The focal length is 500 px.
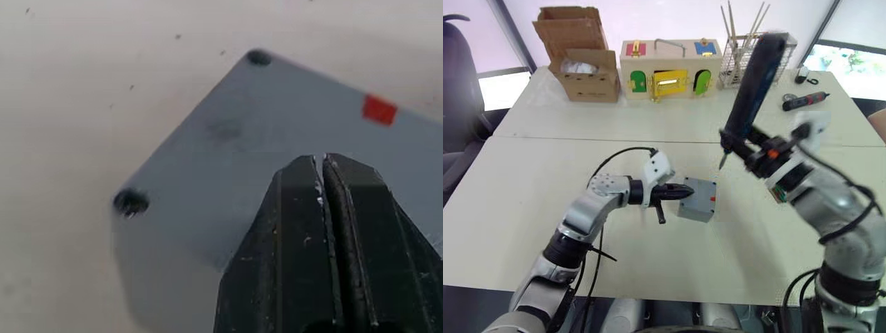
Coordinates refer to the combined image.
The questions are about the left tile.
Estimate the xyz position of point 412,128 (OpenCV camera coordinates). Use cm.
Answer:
(5.1, -1.0, 12.8)

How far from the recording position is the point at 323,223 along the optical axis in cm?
7.0

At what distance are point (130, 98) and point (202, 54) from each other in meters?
0.045

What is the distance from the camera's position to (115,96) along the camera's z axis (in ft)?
0.704

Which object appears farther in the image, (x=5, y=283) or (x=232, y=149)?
(x=5, y=283)

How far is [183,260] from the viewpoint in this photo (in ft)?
0.352

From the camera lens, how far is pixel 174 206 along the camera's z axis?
11.1 cm

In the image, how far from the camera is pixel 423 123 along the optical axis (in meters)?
0.129

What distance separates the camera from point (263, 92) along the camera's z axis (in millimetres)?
139

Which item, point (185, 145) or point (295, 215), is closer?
point (295, 215)

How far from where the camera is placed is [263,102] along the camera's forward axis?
0.136 metres

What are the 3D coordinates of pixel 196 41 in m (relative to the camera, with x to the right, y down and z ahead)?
(-0.012, -0.062, 0.243)

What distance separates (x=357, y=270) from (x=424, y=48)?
225 millimetres

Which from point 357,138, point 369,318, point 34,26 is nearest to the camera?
point 369,318

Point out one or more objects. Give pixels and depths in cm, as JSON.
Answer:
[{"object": "lid", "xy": [297, 140], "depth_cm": 12.5}]

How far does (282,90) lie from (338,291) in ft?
0.285

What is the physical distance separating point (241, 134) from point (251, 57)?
0.033 meters

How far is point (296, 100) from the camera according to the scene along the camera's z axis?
0.453 feet
